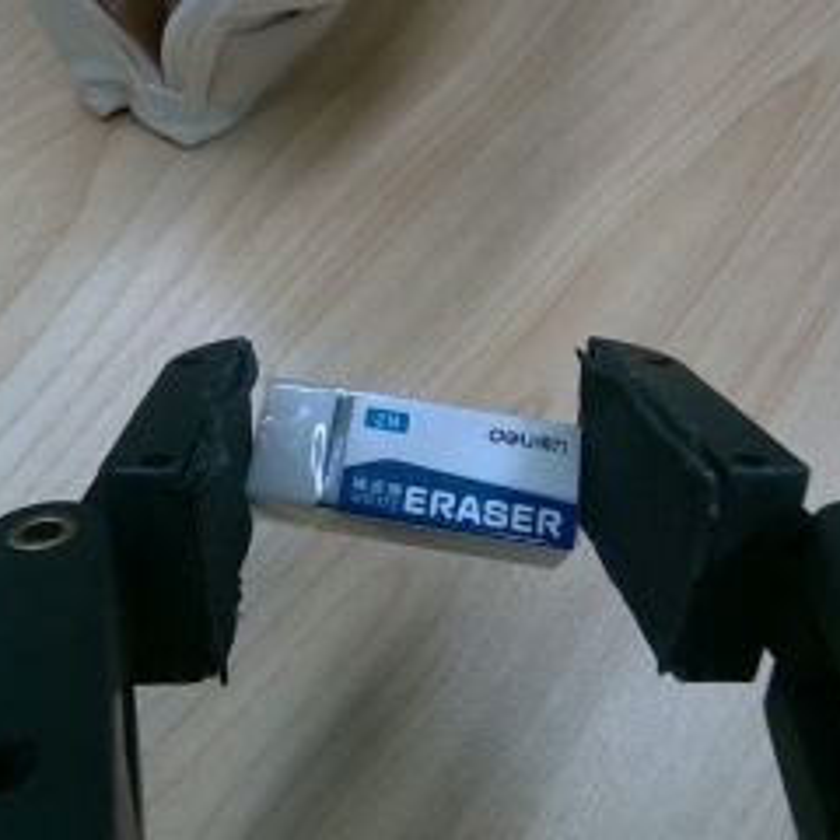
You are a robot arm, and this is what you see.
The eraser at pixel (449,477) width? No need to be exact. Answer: 2 centimeters
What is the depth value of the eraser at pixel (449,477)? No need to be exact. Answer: 10 centimeters
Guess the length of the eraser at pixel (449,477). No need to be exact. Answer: 4 centimeters
